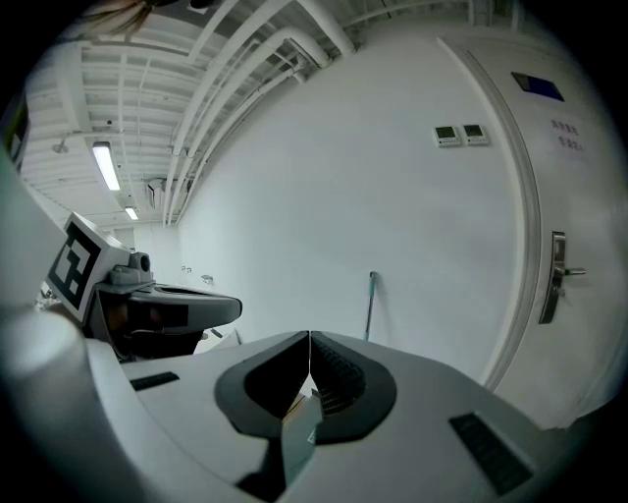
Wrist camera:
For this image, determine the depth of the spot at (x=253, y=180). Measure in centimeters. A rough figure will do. 102 cm
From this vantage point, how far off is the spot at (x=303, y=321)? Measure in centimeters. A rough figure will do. 85 cm
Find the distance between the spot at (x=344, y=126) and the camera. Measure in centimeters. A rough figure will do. 58 cm
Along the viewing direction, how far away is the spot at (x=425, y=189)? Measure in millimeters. 436 mm
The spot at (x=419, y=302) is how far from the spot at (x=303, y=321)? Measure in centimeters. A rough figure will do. 63 cm
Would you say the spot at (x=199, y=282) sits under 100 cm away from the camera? No
